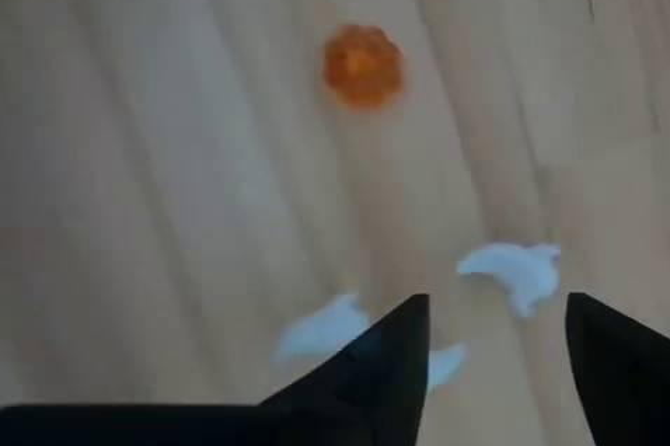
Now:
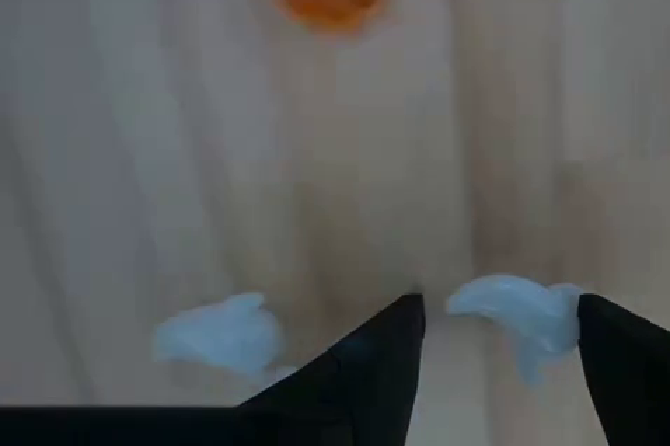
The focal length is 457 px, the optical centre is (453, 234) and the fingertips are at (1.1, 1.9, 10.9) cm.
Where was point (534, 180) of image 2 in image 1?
[518, 180]
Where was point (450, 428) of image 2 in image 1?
[488, 371]
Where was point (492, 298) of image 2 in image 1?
[489, 259]
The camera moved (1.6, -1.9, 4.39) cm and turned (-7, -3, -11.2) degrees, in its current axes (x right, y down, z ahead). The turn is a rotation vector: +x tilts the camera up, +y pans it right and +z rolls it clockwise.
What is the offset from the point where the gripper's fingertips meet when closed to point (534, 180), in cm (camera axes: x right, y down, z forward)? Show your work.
Match in image 1: (518, 180)
Lens distortion: small
Without the rotation = (518, 180) rotated by (7, 3, 11.2) degrees = (559, 138)
Disparity in y = 138 − 180 = -42 px
Pixels from centre = 138 − 234 = -96 px
Depth = (focal length × move down − pixels from centre × move ahead) ÷ disparity = (457 × (-1.9) − (-96) × 4.39) ÷ (-42) = (-868.3 − (-421.44)) ÷ (-42) = -446.86 ÷ (-42) = 10.6 cm
Right of the camera = (x − centre x) × depth ÷ focal length = (534 − 453) × 10.6 ÷ 457 = 1.9 cm
Down from the camera = (y − centre y) × depth ÷ focal length = (180 − 234) × 10.6 ÷ 457 = -1.3 cm
Offset = (right, down, depth) − fingertips = (1.9, -1.3, 10.6) − (1.1, 1.9, 10.9) = (0.8, -3.2, -0.3) cm
Between the fingers? no
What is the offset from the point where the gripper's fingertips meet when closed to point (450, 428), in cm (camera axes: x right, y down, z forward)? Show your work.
Match in image 1: (488, 371)
Lens distortion: small
Without the rotation = (488, 371) rotated by (7, 3, 11.2) degrees = (489, 319)
Disparity in y = 319 − 428 = -109 px
Pixels from centre = 319 − 234 = 85 px
Depth = (focal length × move down − pixels from centre × move ahead) ÷ disparity = (457 × (-1.9) − 85 × 4.39) ÷ (-109) = (-868.3 − 373.15) ÷ (-109) = -1241.45 ÷ (-109) = 11.4 cm
Right of the camera = (x − centre x) × depth ÷ focal length = (450 − 453) × 11.4 ÷ 457 = -0.1 cm
Down from the camera = (y − centre y) × depth ÷ focal length = (428 − 234) × 11.4 ÷ 457 = 4.8 cm
Offset = (right, down, depth) − fingertips = (-0.1, 4.8, 11.4) − (1.1, 1.9, 10.9) = (-1.2, 2.9, 0.5) cm
Between the fingers? no
